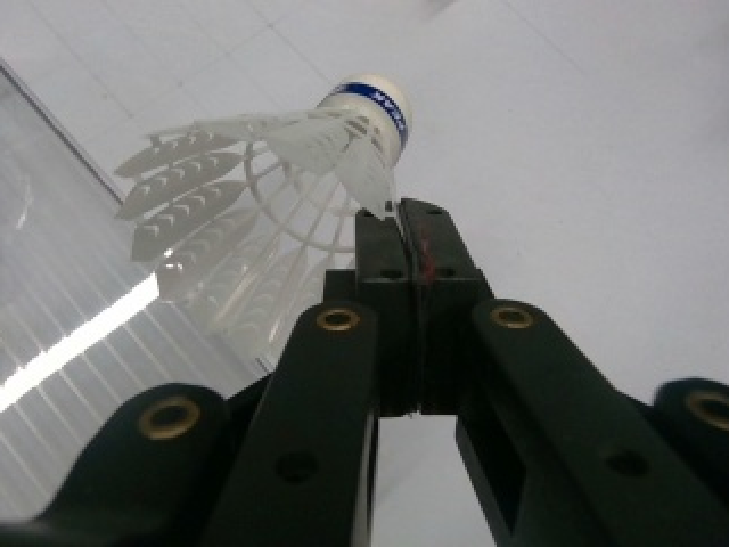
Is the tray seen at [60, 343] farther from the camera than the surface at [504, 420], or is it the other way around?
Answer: the tray seen at [60, 343]
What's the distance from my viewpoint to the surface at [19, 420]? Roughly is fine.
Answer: 20 centimeters
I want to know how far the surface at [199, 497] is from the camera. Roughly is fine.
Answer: 5 centimeters
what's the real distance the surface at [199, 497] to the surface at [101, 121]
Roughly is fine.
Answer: 24 centimeters
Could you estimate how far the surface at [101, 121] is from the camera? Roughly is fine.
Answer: 25 centimeters
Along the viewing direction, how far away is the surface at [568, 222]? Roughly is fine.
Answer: 26 centimeters
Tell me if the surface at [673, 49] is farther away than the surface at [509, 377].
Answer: yep
